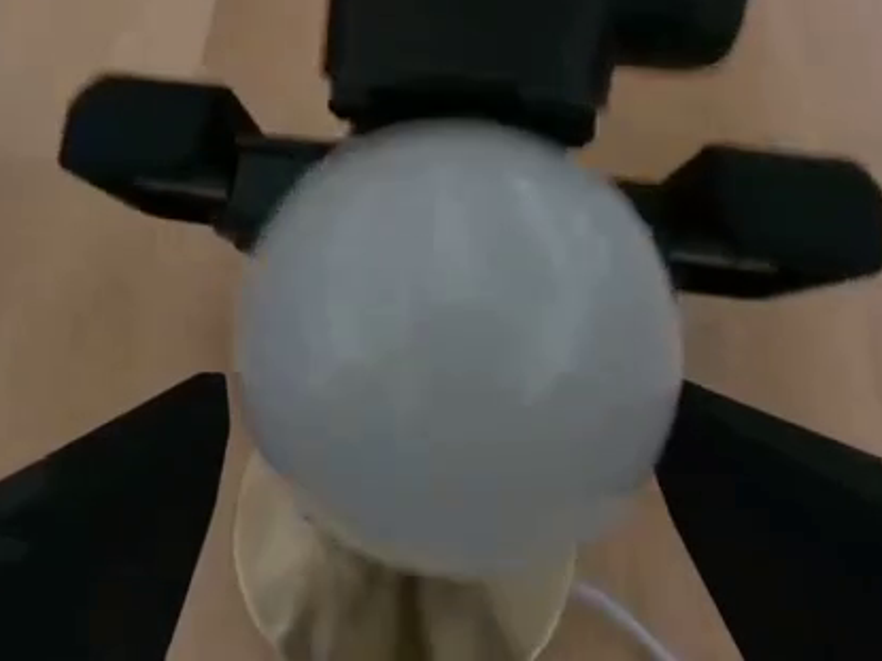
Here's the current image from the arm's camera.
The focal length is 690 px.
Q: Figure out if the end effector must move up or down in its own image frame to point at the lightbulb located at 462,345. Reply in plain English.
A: It has to go up to point at the lightbulb located at 462,345.
